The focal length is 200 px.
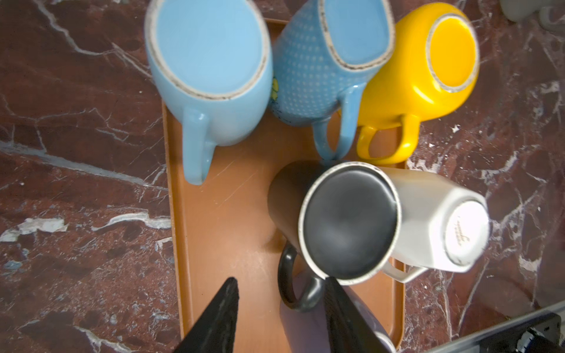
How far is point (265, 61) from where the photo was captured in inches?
4.13

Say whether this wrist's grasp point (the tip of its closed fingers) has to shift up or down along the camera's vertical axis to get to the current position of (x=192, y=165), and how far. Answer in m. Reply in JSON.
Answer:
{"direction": "up", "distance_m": 0.058}

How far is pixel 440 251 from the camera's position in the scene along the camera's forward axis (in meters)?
0.138

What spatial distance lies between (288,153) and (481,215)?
6.50 inches

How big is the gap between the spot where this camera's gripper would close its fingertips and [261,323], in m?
0.168

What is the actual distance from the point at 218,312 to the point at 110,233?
178 millimetres

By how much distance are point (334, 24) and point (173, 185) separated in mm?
175

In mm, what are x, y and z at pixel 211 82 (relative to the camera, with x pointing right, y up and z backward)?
(-35, 43, -99)

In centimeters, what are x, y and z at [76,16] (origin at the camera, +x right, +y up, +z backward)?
(-17.3, 12.6, -16.7)

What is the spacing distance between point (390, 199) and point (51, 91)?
0.935ft

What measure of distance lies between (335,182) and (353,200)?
0.060 feet

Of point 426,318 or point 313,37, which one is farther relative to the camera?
point 426,318

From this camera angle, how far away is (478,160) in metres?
0.303

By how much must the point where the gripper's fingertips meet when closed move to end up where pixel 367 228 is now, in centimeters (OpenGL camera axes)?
(6.1, 1.6, -4.6)

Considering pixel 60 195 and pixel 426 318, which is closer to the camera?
pixel 60 195

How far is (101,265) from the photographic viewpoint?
183 millimetres

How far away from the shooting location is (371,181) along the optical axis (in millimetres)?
137

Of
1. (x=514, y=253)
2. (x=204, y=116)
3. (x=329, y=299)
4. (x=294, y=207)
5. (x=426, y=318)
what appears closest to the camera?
(x=329, y=299)

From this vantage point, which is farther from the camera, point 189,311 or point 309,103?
point 189,311

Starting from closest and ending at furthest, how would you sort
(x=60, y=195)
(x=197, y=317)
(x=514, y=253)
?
(x=60, y=195) < (x=197, y=317) < (x=514, y=253)

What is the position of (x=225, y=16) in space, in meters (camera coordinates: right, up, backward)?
(-0.028, 0.074, -0.098)

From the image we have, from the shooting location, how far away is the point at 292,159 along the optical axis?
221 mm

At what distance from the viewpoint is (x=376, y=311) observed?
0.871ft

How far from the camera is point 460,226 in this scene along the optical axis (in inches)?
5.72

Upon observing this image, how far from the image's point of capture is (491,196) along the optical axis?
31.7 cm

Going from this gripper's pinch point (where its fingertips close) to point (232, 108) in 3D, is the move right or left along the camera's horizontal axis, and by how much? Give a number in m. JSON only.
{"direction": "left", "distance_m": 0.026}

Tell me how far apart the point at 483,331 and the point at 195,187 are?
501 mm
